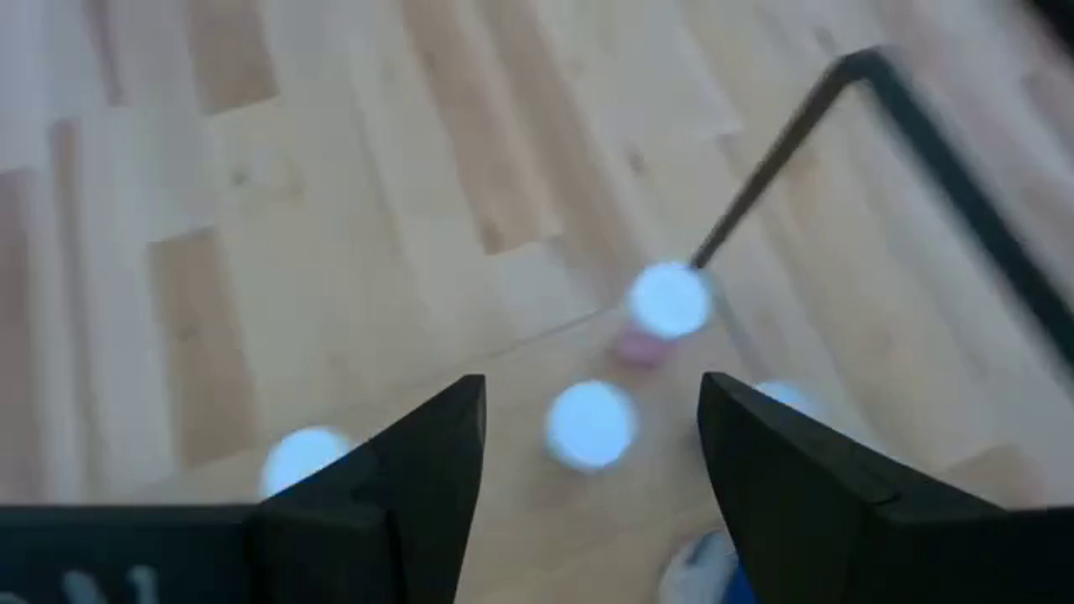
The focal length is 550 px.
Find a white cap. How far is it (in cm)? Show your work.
Pixel: (591, 416)
Edges: (591, 381), (591, 470)
Apparent size = 470 - 381 = 89 px
Real size ≈ 2.7 cm
Depth = focal length * real size / apparent size = 550 * 2.7 / 89 = 16.7 cm
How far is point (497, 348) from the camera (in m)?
0.29
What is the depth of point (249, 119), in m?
0.33
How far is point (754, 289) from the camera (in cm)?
29.8
